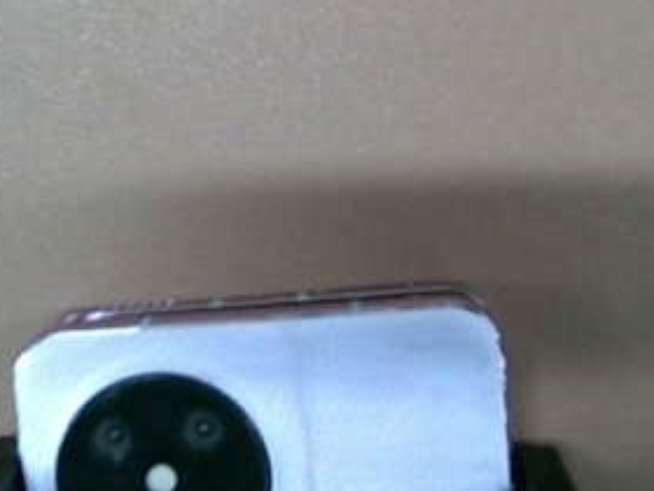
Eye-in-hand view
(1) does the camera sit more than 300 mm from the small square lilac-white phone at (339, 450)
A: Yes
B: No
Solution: B
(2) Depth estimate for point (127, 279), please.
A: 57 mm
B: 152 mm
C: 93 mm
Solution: B
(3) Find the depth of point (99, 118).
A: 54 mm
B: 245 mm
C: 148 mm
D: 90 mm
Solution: C
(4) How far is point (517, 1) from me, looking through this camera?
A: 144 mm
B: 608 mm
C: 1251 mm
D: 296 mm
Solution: A
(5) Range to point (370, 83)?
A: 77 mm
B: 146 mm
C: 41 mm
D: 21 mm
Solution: B
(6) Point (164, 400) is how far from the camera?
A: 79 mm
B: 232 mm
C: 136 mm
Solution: C
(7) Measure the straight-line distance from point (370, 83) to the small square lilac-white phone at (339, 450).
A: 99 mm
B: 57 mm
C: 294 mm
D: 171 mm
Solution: B
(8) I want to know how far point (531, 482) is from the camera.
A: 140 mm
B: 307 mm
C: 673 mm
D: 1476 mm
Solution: A
